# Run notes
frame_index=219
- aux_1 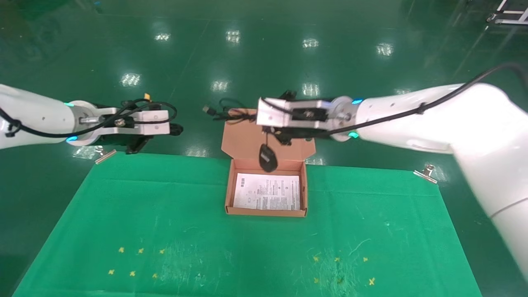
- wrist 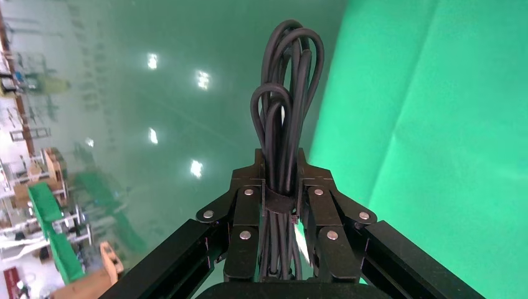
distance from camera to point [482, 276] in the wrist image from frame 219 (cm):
34
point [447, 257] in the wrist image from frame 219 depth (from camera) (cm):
36
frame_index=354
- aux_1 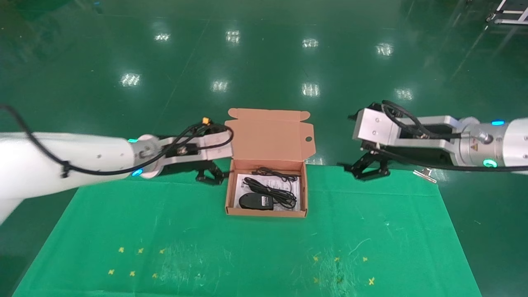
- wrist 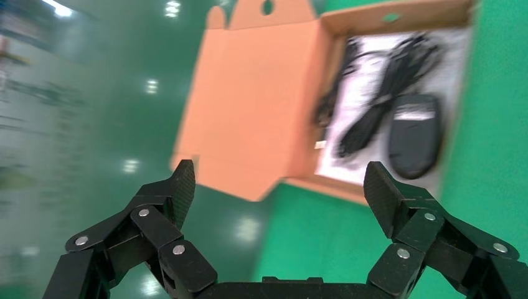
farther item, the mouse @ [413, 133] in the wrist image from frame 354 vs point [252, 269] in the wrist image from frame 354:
point [252, 269] in the wrist image from frame 354
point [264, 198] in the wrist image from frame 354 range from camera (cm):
44
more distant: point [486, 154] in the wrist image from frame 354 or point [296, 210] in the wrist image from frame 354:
point [296, 210] in the wrist image from frame 354
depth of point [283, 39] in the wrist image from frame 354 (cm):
42
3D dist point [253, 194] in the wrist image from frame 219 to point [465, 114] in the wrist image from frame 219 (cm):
31
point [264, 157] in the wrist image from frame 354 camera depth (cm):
41
